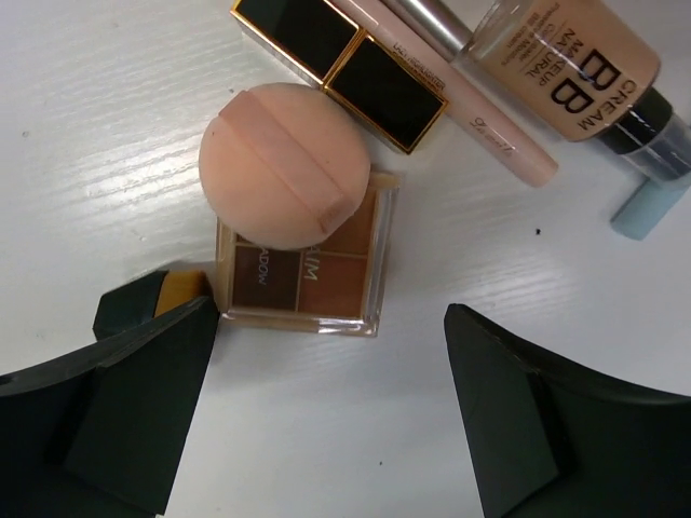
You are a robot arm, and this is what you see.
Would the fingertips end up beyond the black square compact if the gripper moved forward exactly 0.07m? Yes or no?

Yes.

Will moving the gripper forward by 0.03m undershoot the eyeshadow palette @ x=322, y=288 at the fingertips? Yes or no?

No.

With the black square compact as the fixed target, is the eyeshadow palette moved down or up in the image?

Up.

